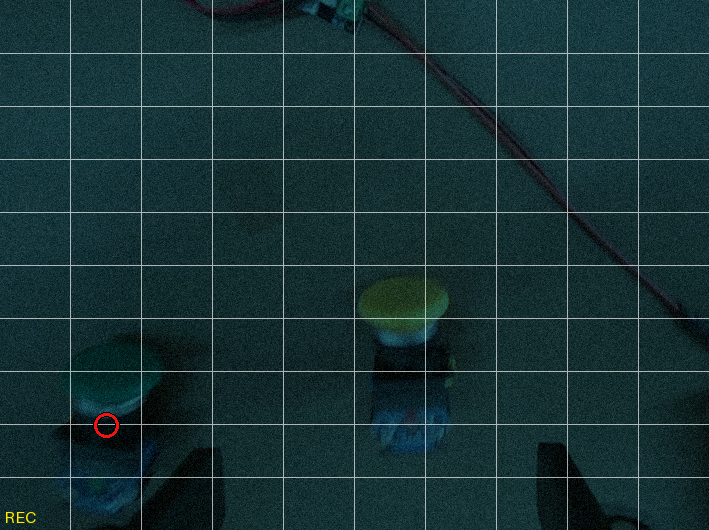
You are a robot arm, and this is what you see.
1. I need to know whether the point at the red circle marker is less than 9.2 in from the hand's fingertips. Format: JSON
{"answer": true}
